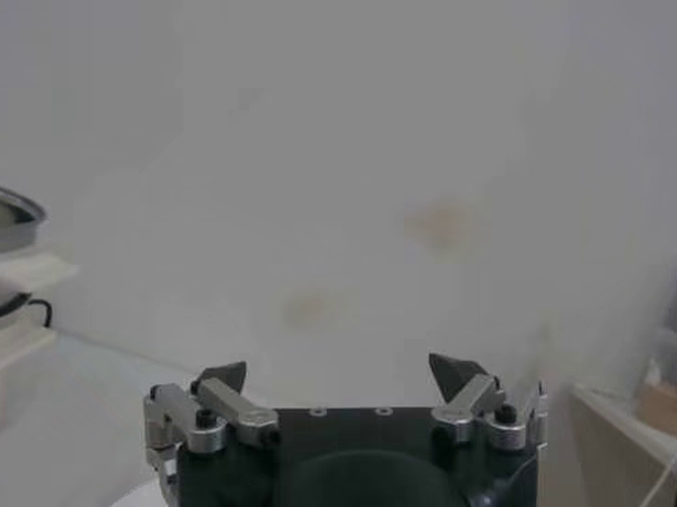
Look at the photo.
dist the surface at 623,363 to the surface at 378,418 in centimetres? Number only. 65.5
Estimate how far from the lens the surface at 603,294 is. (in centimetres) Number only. 65.1
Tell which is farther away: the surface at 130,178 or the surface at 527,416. surface at 130,178
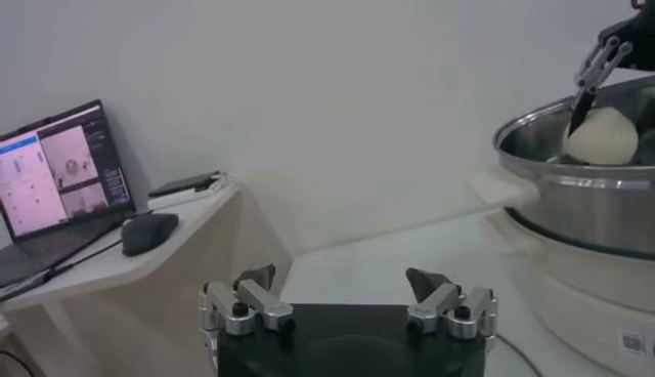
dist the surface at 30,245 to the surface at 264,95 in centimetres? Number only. 60.4
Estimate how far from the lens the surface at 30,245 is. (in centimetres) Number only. 72.1
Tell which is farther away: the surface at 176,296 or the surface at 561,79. surface at 176,296
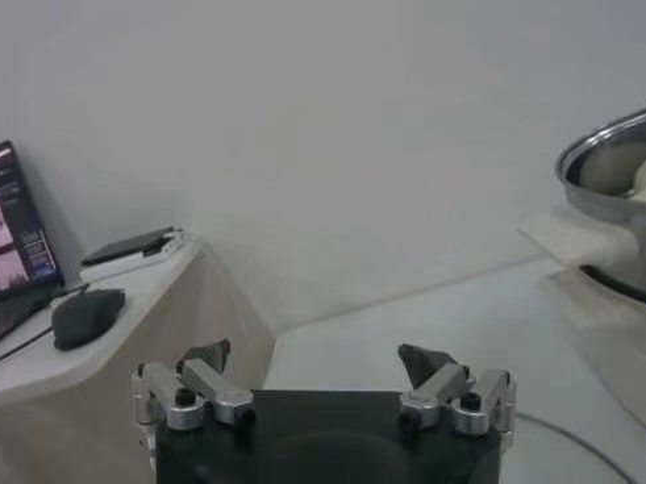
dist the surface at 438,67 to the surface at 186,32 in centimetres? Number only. 35.8
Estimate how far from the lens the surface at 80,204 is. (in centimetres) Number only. 71.0
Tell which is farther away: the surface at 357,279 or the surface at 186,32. surface at 357,279
